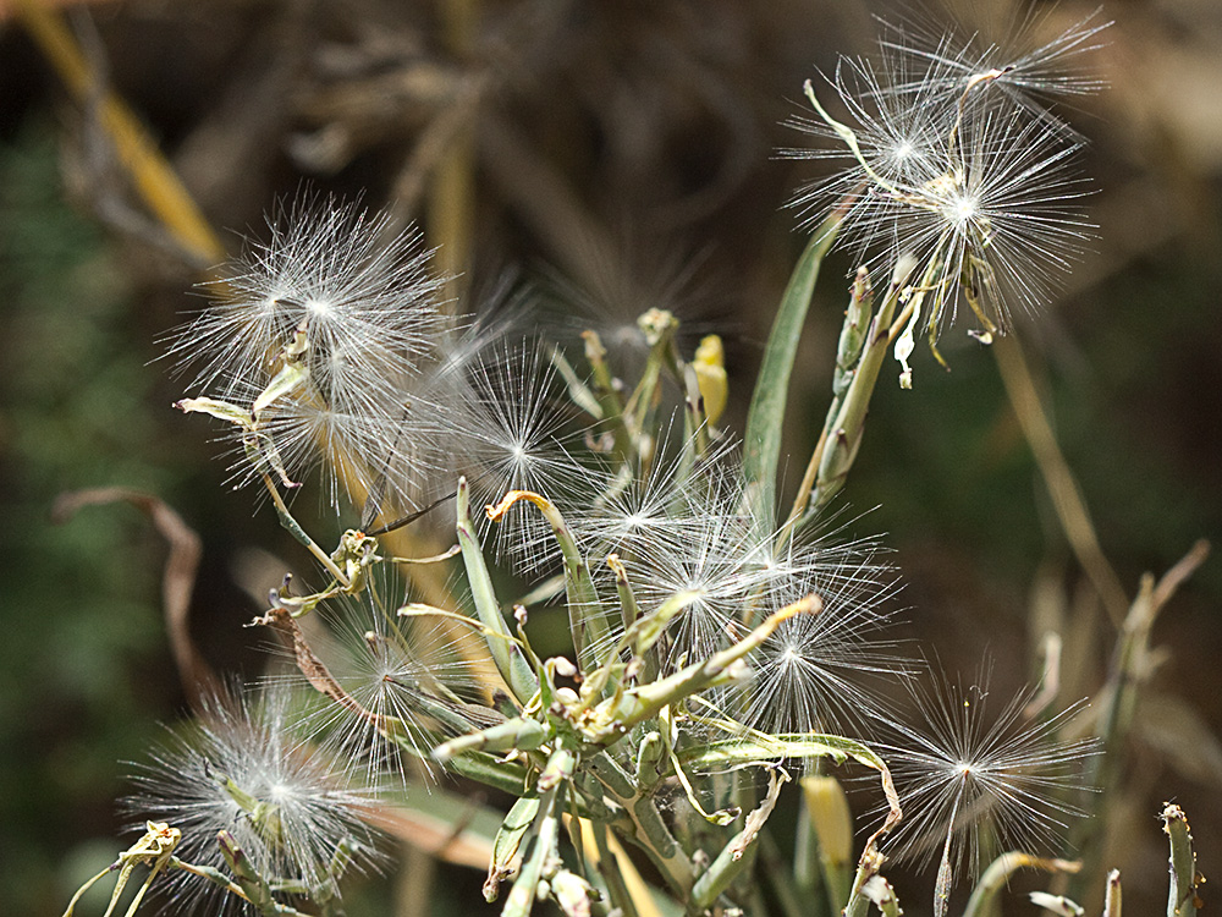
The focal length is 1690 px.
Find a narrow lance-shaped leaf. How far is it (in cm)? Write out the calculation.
Location: (782, 367)
Endpoints: (763, 516), (834, 210)
Apparent size = sqrt((834 - 763)**2 + (516 - 210)**2) = 314 px
Actual size ~ 2.7 cm
Depth = focal length * actual size / apparent size = 1690 * 2.7 / 314 = 14.5 cm
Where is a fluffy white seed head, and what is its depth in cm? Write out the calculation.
Location: (253, 799)
Endpoints: (143, 764), (373, 838)
Apparent size = sqrt((373 - 143)**2 + (838 - 764)**2) = 242 px
Actual size ~ 1.9 cm
Depth = focal length * actual size / apparent size = 1690 * 1.9 / 242 = 13.3 cm
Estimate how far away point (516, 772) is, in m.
0.120
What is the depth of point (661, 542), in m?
0.132
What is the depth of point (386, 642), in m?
0.125
